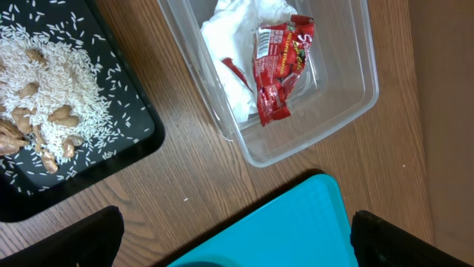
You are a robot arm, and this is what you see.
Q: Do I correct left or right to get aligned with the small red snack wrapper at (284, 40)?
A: The answer is right.
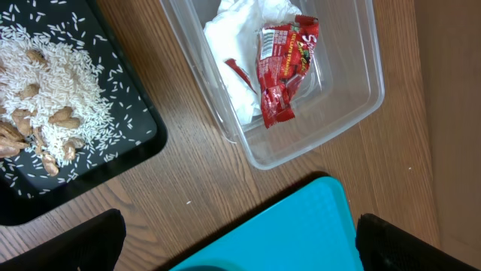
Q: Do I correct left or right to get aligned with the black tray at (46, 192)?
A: The answer is left.
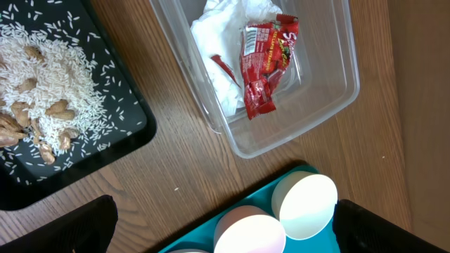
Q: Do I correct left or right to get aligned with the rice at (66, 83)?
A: The answer is left.
